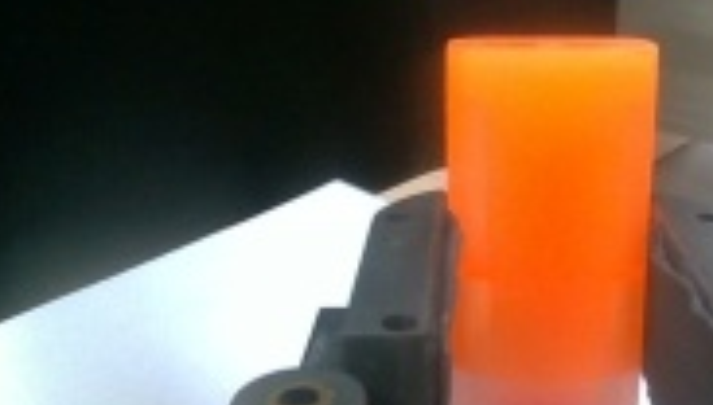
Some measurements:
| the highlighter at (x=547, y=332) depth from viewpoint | 83 millimetres. |
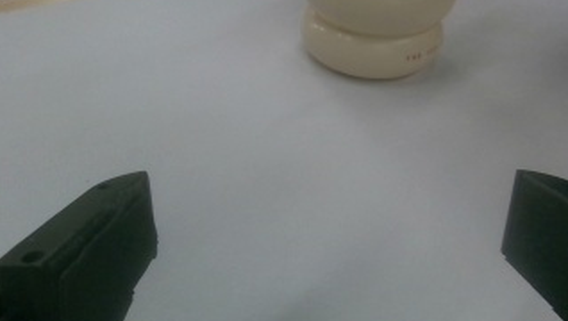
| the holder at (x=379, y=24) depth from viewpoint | 235 millimetres. |
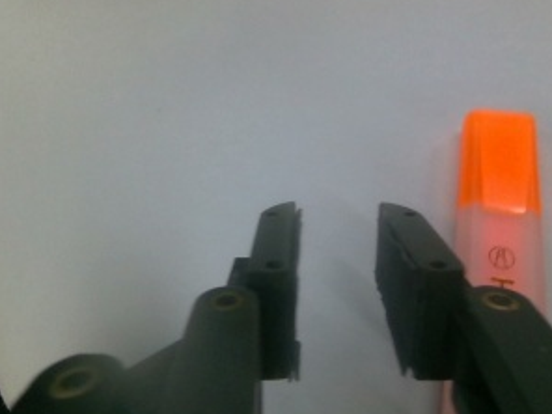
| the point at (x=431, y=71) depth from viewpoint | 168 millimetres. |
